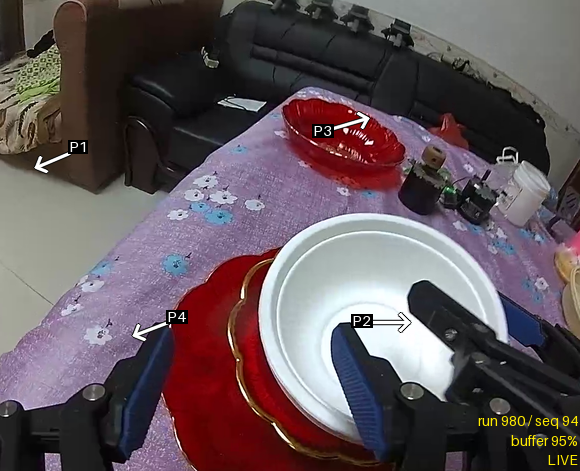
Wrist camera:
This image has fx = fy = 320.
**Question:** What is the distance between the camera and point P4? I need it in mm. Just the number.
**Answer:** 206

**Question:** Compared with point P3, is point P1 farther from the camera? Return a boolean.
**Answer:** True

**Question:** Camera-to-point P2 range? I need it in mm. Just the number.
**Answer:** 190

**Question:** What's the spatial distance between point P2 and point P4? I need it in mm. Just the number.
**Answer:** 193

